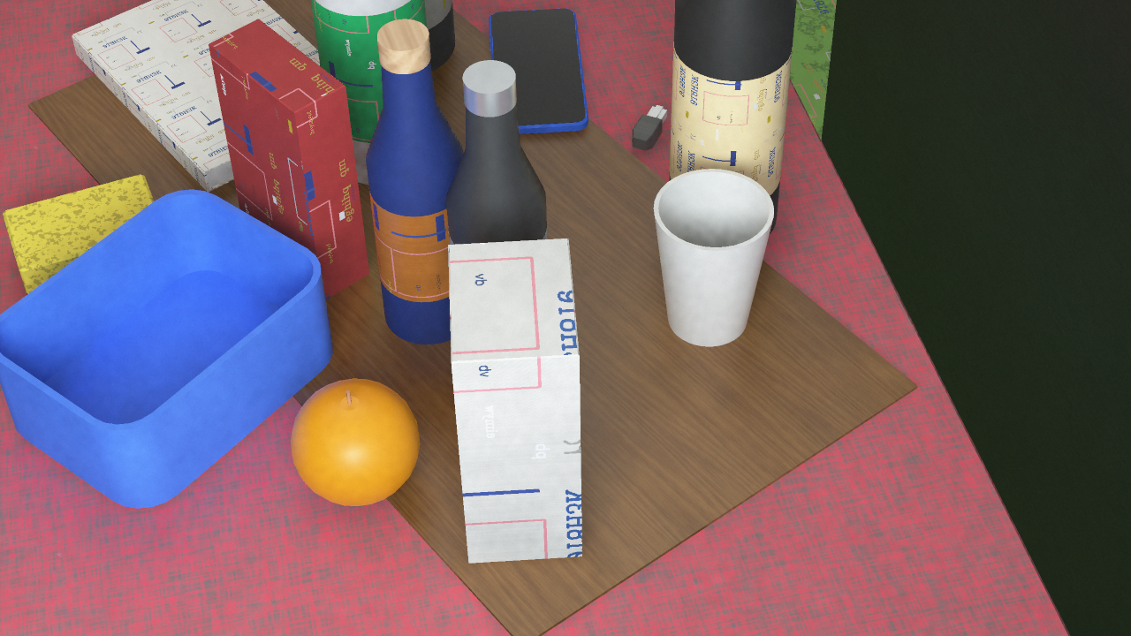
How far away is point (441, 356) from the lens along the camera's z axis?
1.23 meters

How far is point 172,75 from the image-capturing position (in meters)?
1.40

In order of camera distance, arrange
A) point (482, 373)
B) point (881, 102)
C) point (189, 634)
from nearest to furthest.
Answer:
point (482, 373)
point (189, 634)
point (881, 102)

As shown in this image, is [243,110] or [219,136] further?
[219,136]

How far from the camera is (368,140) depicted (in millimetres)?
1311

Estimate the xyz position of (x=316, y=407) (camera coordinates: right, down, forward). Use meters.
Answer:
(-0.147, 0.053, 1.108)

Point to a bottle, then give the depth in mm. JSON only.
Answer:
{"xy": [412, 187], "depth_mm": 1133}

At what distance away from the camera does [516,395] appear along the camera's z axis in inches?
39.52

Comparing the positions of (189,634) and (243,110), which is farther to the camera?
(243,110)

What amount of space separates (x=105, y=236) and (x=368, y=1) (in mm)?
239

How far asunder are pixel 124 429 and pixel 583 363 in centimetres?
30.0

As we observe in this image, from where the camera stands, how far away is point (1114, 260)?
1.35m

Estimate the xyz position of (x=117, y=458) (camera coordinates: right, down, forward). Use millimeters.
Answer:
(-264, 83, 1109)

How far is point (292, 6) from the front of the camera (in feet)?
4.88

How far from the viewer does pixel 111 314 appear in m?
1.24

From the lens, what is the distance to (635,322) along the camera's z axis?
124.4 centimetres

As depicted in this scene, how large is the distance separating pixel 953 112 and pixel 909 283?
23.7 cm

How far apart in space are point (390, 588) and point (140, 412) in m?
0.21
